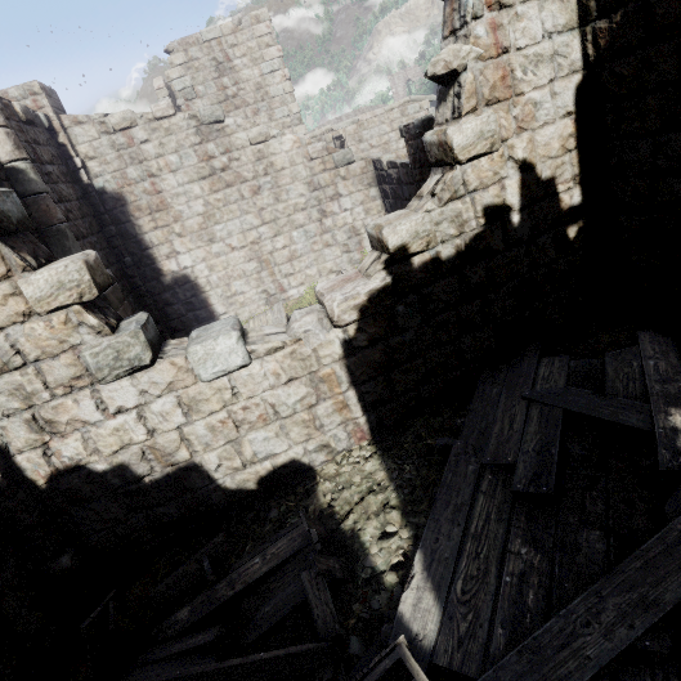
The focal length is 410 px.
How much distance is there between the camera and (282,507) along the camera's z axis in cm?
566

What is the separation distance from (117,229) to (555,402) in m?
12.8

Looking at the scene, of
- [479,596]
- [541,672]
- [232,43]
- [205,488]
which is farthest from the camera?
[232,43]

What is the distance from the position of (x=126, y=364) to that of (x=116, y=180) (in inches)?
388

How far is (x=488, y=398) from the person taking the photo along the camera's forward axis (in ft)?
18.4

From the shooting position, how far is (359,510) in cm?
509

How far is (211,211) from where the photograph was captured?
13.1 metres

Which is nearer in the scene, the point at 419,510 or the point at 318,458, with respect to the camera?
the point at 419,510

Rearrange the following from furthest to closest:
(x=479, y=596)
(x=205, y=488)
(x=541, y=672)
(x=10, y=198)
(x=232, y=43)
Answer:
(x=232, y=43)
(x=205, y=488)
(x=10, y=198)
(x=479, y=596)
(x=541, y=672)

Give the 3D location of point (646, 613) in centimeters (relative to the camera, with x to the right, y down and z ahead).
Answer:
(208, 185, 285)

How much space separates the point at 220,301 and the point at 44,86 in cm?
757

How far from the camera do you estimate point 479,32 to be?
4777 mm

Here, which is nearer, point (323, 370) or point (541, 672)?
point (541, 672)

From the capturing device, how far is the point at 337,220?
14.2 m

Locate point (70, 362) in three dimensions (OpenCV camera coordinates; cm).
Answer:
(-311, 25, 478)

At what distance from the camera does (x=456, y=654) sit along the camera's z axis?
126 inches

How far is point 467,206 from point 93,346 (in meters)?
4.95

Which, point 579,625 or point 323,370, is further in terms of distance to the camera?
point 323,370

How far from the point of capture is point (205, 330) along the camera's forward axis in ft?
18.2

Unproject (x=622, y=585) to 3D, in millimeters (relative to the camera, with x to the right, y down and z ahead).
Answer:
(2045, 1770, 3037)

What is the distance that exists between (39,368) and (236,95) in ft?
51.0

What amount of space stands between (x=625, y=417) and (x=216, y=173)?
40.9 ft

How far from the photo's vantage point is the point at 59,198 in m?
10.2
